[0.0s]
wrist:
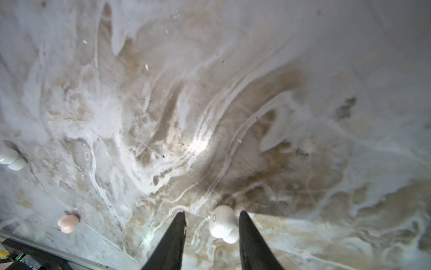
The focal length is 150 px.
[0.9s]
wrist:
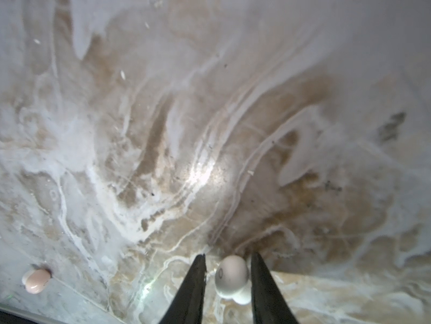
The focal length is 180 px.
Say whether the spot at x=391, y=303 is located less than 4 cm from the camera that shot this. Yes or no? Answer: No
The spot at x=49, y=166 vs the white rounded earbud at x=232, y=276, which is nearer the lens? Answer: The white rounded earbud at x=232, y=276
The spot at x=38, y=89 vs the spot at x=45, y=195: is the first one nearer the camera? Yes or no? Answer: Yes
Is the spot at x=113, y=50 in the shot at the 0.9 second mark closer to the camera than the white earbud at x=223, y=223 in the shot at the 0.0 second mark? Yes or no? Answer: Yes
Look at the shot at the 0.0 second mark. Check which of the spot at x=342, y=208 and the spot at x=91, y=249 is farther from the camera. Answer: The spot at x=91, y=249
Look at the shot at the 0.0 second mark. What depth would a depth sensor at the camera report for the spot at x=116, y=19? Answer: 8 cm
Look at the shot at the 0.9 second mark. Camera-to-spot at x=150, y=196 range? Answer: 10 cm
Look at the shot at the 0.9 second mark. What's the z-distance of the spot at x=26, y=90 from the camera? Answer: 9 cm
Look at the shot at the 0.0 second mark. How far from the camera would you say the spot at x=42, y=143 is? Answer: 14 cm
